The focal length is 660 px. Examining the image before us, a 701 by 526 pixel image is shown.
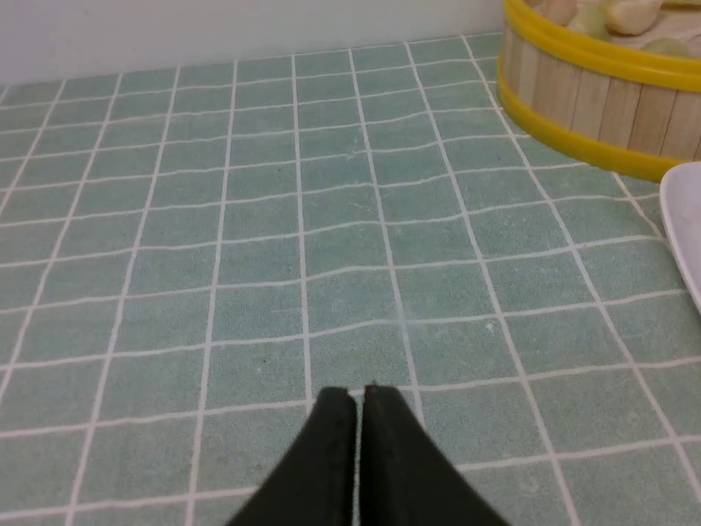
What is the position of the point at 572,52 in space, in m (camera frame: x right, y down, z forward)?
(0.126, -0.120, 0.381)

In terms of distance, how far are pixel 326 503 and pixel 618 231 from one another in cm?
31.6

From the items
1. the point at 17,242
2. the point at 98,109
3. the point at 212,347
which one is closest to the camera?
the point at 212,347

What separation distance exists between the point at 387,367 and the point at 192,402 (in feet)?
0.29

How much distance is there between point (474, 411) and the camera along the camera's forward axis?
0.907 feet

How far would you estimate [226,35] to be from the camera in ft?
1.79

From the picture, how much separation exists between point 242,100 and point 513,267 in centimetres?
26.5

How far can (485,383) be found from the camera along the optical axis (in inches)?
11.30

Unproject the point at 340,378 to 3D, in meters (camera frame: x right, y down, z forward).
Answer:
(-0.004, 0.052, 0.295)

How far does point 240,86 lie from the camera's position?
0.52 m

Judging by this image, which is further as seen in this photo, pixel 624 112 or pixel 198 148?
pixel 198 148

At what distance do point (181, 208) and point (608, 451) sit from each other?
0.890ft

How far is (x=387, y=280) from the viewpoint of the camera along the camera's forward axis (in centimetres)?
33.9

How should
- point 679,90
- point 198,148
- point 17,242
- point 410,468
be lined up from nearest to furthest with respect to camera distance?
point 410,468 < point 679,90 < point 17,242 < point 198,148

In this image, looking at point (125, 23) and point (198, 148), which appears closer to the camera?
point (198, 148)

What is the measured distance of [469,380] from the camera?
0.29 m

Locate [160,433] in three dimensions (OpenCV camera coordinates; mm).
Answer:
(-81, 73, 279)

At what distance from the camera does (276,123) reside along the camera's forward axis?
0.47 metres

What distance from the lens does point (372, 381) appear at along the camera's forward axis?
29.2 centimetres

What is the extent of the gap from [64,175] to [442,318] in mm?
280

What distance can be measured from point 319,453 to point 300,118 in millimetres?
408

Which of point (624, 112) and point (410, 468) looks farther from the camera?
point (624, 112)

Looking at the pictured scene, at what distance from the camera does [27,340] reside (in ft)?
1.07
